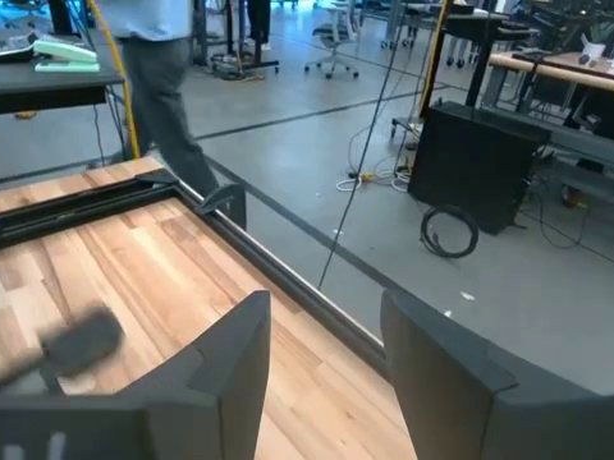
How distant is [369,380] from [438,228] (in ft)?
6.40

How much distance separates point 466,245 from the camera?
85.84 inches

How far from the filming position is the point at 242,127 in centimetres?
341.6

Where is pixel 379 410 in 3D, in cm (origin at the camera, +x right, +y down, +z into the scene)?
(7.5, 18.8, 43.0)

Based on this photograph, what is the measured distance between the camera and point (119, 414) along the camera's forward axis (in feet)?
0.11

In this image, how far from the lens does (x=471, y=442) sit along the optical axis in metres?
0.07

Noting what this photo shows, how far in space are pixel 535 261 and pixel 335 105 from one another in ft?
8.39

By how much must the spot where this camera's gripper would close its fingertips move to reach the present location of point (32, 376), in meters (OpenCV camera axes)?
(-0.141, 0.053, 0.086)

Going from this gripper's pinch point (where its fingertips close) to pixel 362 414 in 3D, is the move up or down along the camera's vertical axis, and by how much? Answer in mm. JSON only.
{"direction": "down", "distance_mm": 171}

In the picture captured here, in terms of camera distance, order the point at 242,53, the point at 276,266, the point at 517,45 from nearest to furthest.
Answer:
1. the point at 276,266
2. the point at 517,45
3. the point at 242,53

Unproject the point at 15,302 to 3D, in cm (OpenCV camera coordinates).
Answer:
(-36.4, 9.0, 49.9)

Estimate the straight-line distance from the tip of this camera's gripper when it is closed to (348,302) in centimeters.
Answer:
170.4

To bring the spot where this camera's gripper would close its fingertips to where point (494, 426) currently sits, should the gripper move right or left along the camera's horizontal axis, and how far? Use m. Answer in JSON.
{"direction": "right", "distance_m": 0.020}

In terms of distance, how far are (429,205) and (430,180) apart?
0.16 m

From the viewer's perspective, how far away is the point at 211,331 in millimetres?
79

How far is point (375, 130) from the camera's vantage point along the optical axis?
11.721 ft

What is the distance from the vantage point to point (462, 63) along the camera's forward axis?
16.457 ft

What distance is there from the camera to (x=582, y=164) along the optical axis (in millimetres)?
2698

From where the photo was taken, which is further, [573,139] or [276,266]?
[573,139]

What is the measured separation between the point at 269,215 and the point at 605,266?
1.78m

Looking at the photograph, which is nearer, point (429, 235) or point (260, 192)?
point (429, 235)

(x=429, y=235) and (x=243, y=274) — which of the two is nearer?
(x=243, y=274)

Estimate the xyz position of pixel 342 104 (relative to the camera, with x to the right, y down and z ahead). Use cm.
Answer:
(34.8, -126.2, 416.4)

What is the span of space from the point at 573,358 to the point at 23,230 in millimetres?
1854

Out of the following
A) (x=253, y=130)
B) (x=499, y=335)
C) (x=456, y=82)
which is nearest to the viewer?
(x=499, y=335)

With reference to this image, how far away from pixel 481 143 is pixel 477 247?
54.1cm

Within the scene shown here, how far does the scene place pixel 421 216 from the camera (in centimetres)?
243.4
